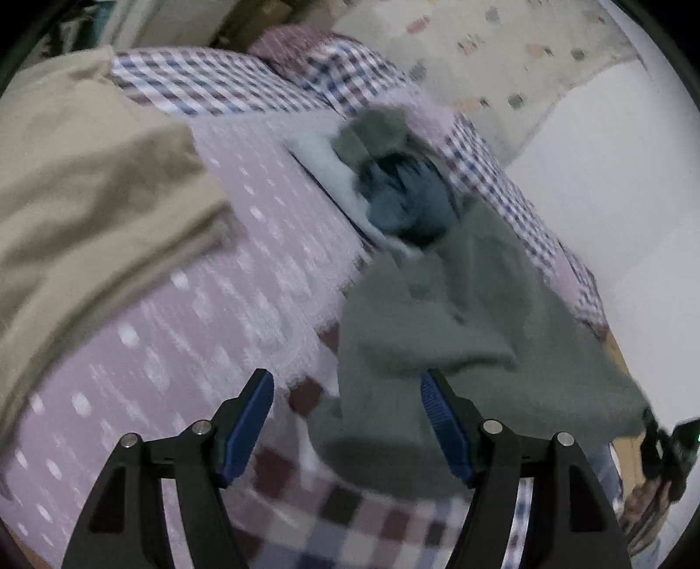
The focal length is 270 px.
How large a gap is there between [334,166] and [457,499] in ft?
1.23

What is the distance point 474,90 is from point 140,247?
135.8 centimetres

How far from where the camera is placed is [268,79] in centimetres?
43.3

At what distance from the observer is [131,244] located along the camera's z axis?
0.331ft

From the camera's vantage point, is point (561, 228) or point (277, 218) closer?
point (277, 218)

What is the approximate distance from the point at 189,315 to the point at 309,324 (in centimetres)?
7.5

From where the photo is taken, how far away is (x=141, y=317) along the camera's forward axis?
10.1 cm

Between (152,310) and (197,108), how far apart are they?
269 millimetres

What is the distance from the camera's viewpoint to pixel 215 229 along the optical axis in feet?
0.45

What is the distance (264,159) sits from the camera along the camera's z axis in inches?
9.89

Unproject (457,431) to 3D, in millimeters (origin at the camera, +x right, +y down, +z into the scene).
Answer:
(36, 41, 73)

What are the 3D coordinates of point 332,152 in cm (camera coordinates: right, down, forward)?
(-1.6, -19.0, 30.0)

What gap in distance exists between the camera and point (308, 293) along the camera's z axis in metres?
0.18

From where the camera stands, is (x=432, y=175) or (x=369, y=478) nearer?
(x=369, y=478)

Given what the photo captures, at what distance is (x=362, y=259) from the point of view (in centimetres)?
26.1

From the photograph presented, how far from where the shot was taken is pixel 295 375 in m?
0.15

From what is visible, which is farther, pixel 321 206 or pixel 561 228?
pixel 561 228

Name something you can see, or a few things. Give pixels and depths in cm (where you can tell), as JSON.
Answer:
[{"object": "dark blue garment", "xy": [403, 197], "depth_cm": 30.3}, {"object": "folded beige garment", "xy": [88, 197]}, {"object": "purple dotted bedspread", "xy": [210, 302], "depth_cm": 13.0}, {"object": "grey-green garment", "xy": [460, 324]}]
